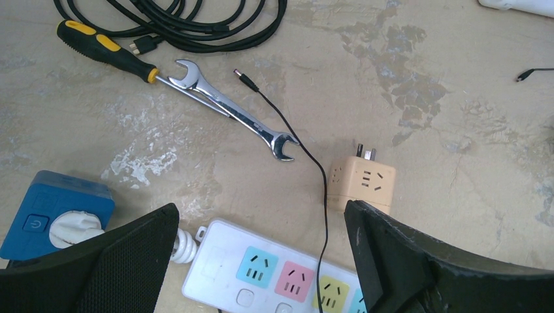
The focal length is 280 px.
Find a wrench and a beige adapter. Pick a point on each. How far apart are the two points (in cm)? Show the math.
Wrench: pixel (193, 83), depth ≈ 31.5 cm
Beige adapter: pixel (360, 180), depth ≈ 28.4 cm
Offset across the image ≈ 21.0 cm
Depth offset = 31.5 − 28.4 = 3.1 cm
Straight-line distance = √(offset across the image² + depth offset²) = √(21.0² + 3.1²) = 21.2 cm
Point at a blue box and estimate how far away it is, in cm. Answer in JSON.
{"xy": [60, 193], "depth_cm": 21.6}
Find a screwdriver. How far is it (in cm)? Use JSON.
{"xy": [89, 42], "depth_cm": 28.0}
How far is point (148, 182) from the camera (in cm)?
30.0
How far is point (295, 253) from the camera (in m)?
0.29
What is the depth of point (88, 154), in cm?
29.3
